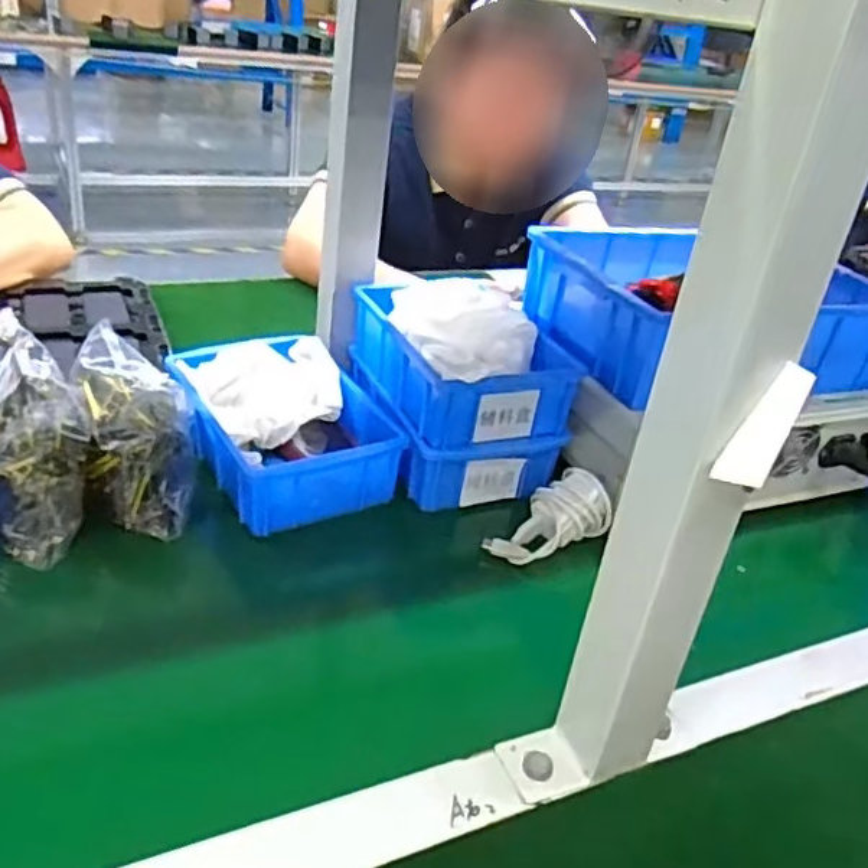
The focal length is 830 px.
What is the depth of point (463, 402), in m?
0.699
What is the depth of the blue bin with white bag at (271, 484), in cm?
68.6
